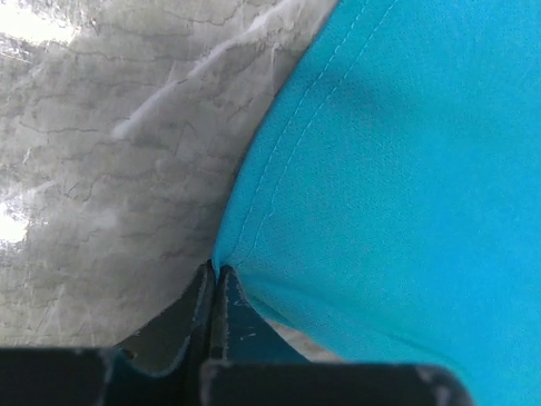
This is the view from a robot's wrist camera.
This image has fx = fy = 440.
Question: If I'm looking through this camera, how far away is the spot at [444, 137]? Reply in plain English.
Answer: I'd say 17.0 cm.

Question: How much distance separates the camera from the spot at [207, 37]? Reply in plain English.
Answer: Approximately 13.0 cm.

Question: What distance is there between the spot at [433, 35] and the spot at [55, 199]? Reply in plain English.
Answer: Straight line: 13.6 cm.

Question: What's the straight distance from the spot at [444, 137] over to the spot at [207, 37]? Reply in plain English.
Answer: Around 9.6 cm.

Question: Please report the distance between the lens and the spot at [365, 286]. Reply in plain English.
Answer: That's 17.6 cm.

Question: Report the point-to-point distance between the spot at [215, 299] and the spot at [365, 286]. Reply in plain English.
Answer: The distance is about 8.3 cm.

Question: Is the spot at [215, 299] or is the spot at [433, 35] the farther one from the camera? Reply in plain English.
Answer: The spot at [433, 35] is further away.

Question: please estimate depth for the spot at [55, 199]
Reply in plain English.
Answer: Roughly 12.6 cm.

